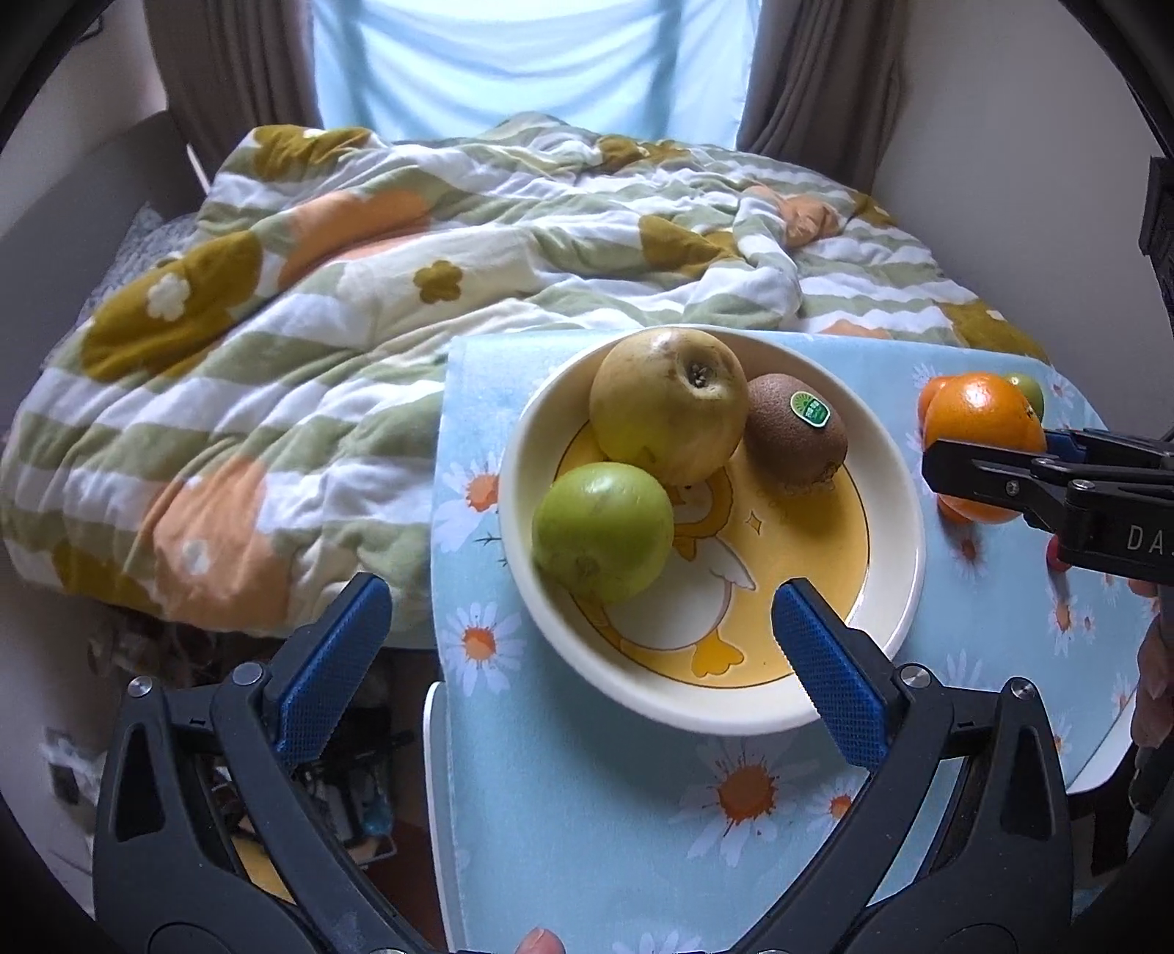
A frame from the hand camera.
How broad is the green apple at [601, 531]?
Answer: 0.050 m.
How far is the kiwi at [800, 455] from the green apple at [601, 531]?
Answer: 0.106 m.
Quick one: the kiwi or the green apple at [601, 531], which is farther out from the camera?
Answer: The kiwi.
